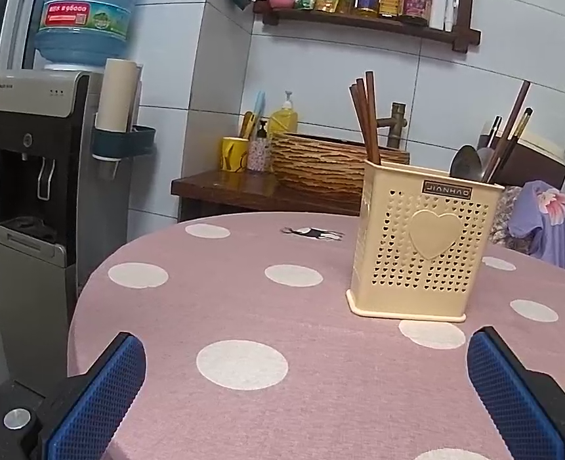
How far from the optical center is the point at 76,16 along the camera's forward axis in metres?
0.78

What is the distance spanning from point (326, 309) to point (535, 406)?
0.35 metres

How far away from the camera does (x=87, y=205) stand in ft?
2.98

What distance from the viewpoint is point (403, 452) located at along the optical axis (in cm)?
21.8

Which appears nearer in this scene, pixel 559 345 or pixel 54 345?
pixel 559 345

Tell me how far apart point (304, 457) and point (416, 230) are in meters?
0.24

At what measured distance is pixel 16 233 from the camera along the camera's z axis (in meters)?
0.88

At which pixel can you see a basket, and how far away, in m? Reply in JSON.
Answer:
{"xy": [325, 169], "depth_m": 0.942}

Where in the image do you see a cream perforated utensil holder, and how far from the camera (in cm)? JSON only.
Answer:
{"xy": [420, 248], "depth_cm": 38.2}

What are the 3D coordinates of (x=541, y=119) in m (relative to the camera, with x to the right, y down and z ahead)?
(0.896, -0.380, 1.155)

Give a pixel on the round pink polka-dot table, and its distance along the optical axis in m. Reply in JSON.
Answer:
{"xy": [306, 409], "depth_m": 0.256}

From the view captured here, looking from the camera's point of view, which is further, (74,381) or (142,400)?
(142,400)

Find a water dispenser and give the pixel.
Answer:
(50, 179)

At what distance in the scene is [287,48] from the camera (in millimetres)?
1297

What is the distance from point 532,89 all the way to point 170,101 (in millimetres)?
1178

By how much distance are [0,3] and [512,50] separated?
1628mm

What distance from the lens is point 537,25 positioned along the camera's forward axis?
1.07 metres

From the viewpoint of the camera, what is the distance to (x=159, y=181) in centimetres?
107.7

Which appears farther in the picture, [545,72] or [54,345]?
[545,72]

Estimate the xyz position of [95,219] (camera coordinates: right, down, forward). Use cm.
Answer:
(-48.3, -2.3, 96.0)

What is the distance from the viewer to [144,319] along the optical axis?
343mm
